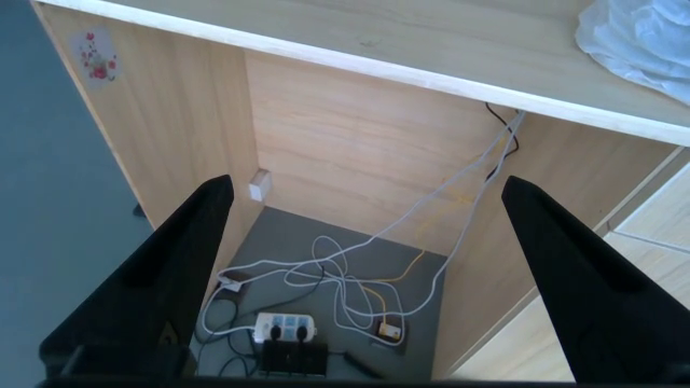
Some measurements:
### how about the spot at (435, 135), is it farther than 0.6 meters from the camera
Yes.

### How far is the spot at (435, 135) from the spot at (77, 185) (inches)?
Around 50.9 inches.

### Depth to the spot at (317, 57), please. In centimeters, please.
I'd say 36.7 centimeters.

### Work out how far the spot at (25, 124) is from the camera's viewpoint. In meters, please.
About 1.476 meters from the camera.

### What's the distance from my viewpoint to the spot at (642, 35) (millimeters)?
346 millimeters or so.

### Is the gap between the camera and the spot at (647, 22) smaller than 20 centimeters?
No.

